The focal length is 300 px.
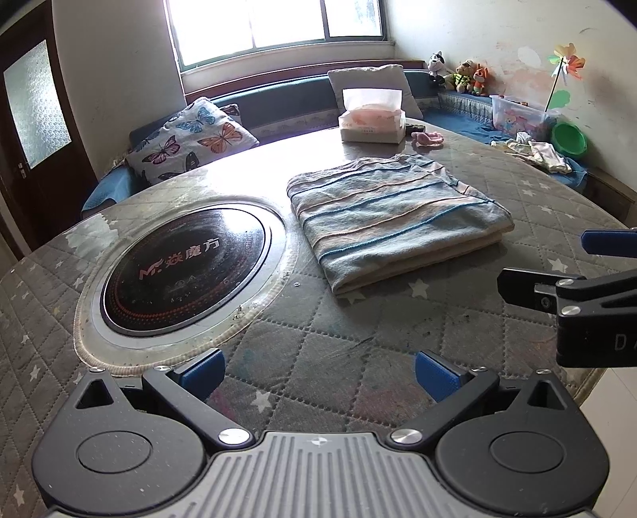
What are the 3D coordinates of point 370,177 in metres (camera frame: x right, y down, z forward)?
(0.060, -0.126, 0.348)

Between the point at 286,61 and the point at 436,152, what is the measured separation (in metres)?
2.347

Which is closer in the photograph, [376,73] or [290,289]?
[290,289]

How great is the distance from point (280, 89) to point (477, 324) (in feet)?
6.310

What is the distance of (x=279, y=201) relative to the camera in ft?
1.294

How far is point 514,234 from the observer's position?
0.283 m

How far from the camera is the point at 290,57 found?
6.702ft

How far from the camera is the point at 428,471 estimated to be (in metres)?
0.047

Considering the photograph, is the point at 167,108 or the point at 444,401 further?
the point at 167,108

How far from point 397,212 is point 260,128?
1.734m

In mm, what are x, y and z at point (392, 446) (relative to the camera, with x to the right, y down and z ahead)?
(16, 38, 57)

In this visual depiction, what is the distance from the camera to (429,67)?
72.60 inches

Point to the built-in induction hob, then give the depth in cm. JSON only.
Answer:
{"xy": [185, 271], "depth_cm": 31.0}

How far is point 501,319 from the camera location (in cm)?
20.8

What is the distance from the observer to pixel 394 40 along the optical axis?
2.188m

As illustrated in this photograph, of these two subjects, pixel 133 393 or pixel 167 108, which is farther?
pixel 167 108

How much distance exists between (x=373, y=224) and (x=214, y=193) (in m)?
0.294

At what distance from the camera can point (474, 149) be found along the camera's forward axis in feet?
1.587
